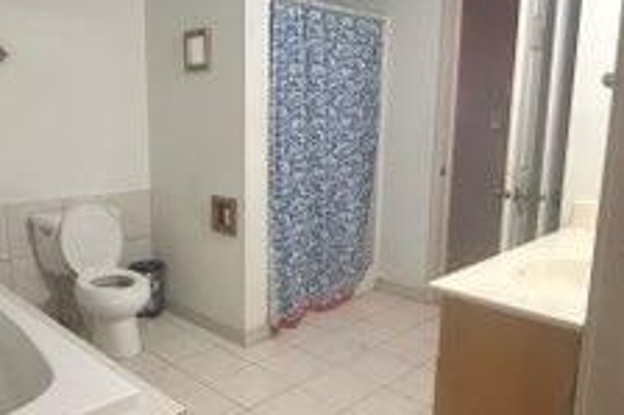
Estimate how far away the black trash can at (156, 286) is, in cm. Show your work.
Edges: (145, 258), (158, 315)
Actual size ≈ 33.1 cm
Size in pixels = √((158 − 145)² + (315 − 258)²) = 58 px
Focal length ≈ 560 px
Depth = focal length × actual size ÷ size in pixels = 560 × 33.1 ÷ 58 = 319.6 cm
